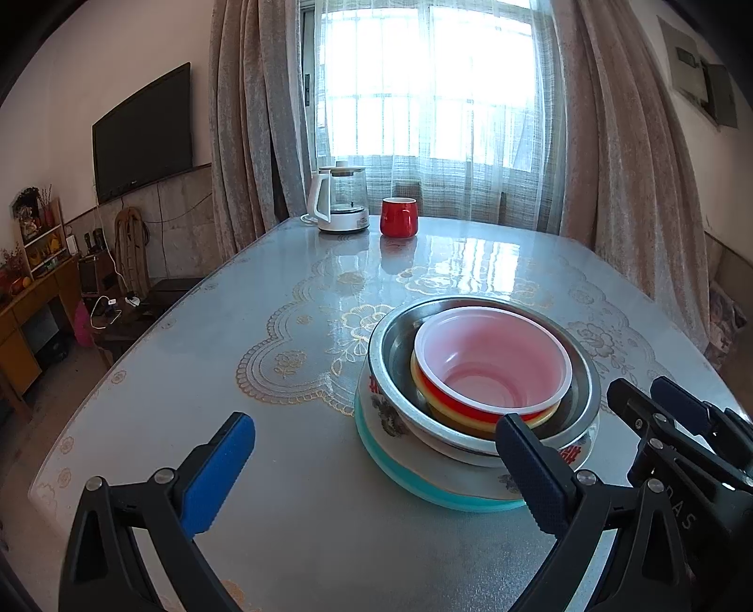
the red mug width across = 84 mm.
depth reading for the steel bowl = 211 mm.
the red mug camera depth = 619 mm.
